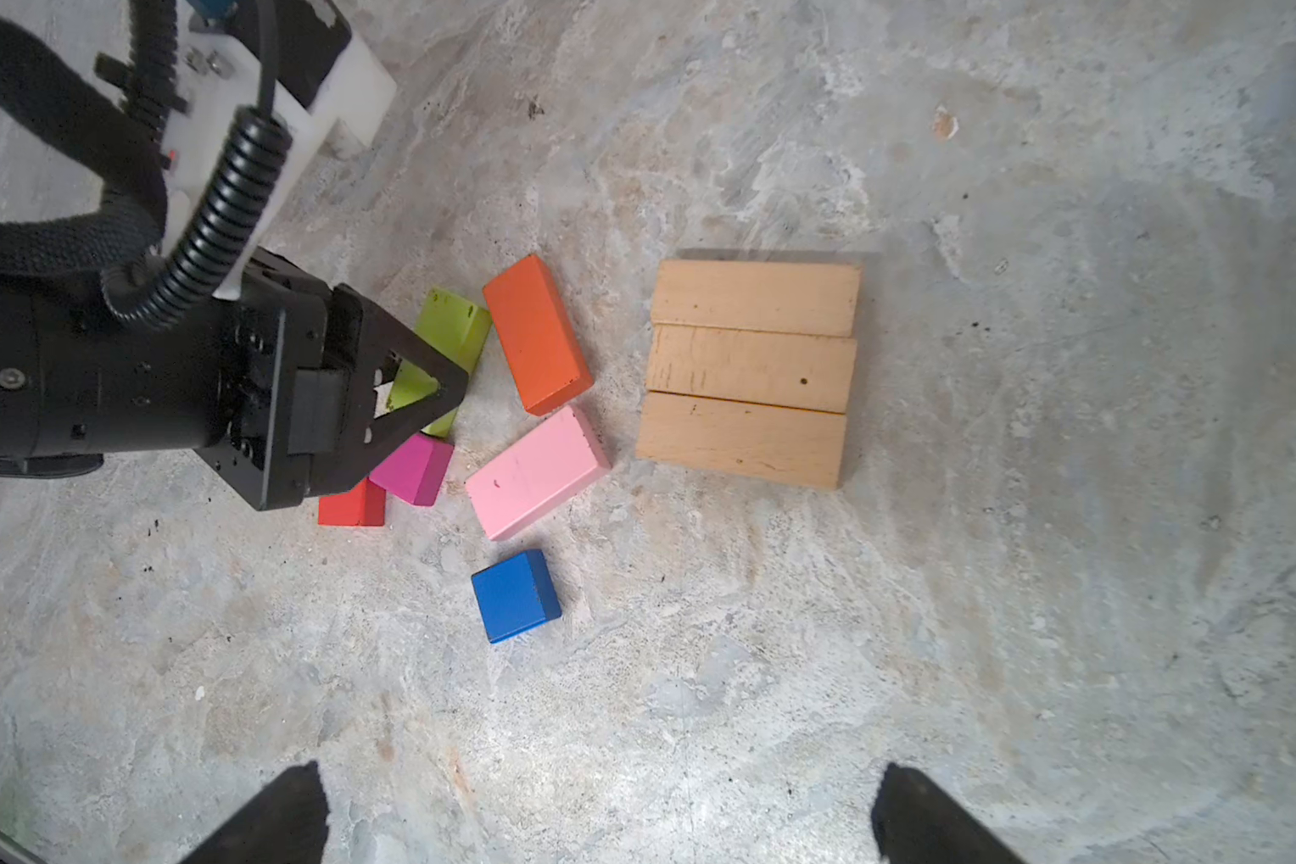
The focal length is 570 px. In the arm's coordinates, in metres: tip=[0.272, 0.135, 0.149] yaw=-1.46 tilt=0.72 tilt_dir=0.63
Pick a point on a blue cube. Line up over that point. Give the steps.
Blue cube: pixel (516, 593)
Going straight down, the gripper lands at: (731, 664)
Offset right in the picture ≈ -0.086 m
Offset up in the picture ≈ 0.025 m
Picture right, in the arm's axes = (cos(yaw), sin(yaw)) = (cos(-1.46), sin(-1.46)) = (0.111, -0.994)
Picture up, in the arm's axes = (-sin(yaw), cos(yaw)) = (0.994, 0.111)
Move = offset right × picture right + offset up × picture up = -0.086 × (0.111, -0.994) + 0.025 × (0.994, 0.111) = (0.015, 0.088) m
New position = tip + move = (0.272, 0.135) + (0.015, 0.088) = (0.287, 0.223) m
Distance to move = √(0.015² + 0.088²) = 0.089 m
Lined up before moving (within 0.02 m)? 0.089 ≥ 0.02, so no
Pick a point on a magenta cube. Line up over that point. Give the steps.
Magenta cube: pixel (414, 469)
Going straight down, the gripper lands at: (731, 664)
Offset right in the picture ≈ -0.139 m
Offset up in the picture ≈ 0.077 m
Picture right, in the arm's axes = (cos(yaw), sin(yaw)) = (cos(-1.46), sin(-1.46)) = (0.111, -0.994)
Picture up, in the arm's axes = (-sin(yaw), cos(yaw)) = (0.994, 0.111)
Move = offset right × picture right + offset up × picture up = -0.139 × (0.111, -0.994) + 0.077 × (0.994, 0.111) = (0.061, 0.147) m
New position = tip + move = (0.272, 0.135) + (0.061, 0.147) = (0.333, 0.282) m
Distance to move = √(0.061² + 0.147²) = 0.159 m
Lined up before moving (within 0.02 m)? 0.159 ≥ 0.02, so no
